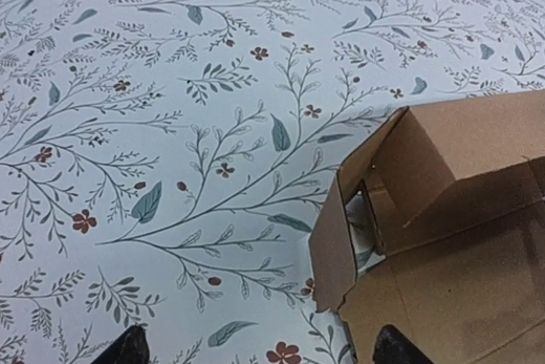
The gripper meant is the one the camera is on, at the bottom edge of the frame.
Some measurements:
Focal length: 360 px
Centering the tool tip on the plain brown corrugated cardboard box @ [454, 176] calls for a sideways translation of 3.4 inches to the right.
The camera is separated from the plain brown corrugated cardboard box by 5.7 inches.
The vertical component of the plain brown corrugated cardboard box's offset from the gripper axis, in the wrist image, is 0.8 inches up.
